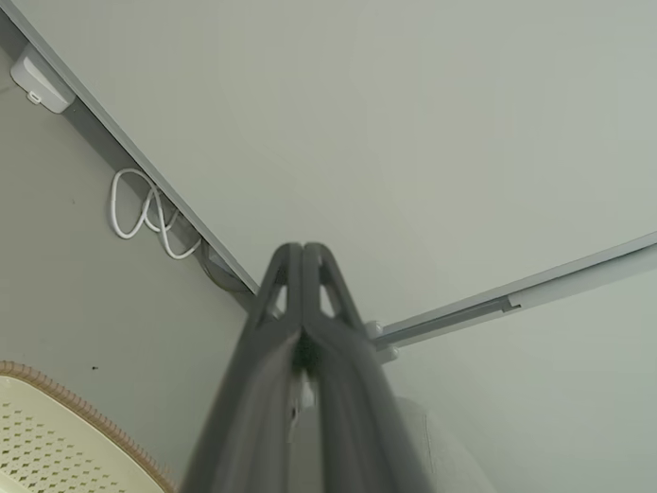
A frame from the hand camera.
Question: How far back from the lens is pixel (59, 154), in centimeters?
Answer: 69.2

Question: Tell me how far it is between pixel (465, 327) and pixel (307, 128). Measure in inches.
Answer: 20.6

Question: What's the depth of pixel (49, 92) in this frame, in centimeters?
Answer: 68.9

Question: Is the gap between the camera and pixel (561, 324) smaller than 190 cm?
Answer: yes

